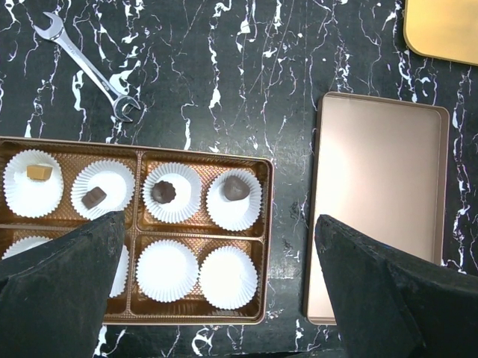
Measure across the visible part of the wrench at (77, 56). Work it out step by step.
Physical span ≈ 14.5 cm
Edge pixels: (49, 26), (129, 111)
Apparent span = √((129 - 49)² + (111 - 26)²) = 117 px
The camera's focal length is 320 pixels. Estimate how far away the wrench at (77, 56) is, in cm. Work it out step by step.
Depth = focal length × physical span / apparent span = 320 × 14.5 / 117 = 39.7 cm
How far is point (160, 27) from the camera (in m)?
0.429
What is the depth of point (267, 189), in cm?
39.6
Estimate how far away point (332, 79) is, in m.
0.463
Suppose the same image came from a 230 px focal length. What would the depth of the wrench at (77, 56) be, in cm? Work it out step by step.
Depth = focal length × physical span / apparent span = 230 × 14.5 / 117 = 28.5 cm
